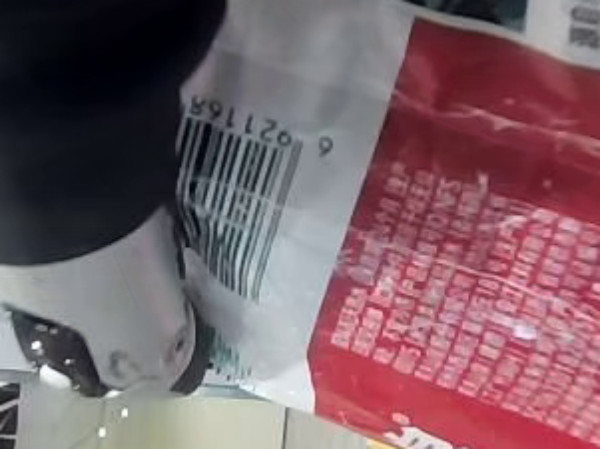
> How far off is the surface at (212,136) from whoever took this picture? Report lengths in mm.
81 millimeters
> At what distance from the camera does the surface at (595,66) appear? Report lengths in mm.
83 millimeters
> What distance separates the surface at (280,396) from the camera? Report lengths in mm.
98 millimeters
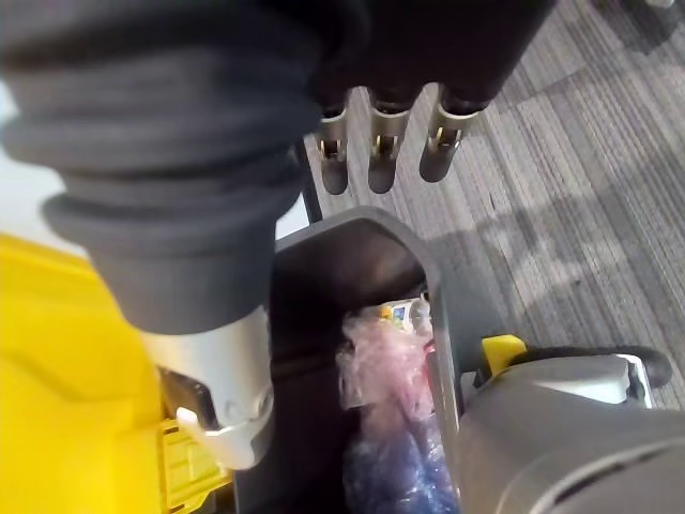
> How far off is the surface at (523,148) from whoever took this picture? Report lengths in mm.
563 millimeters
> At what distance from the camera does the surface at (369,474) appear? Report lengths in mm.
453 millimeters
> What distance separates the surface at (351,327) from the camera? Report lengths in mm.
523 millimeters
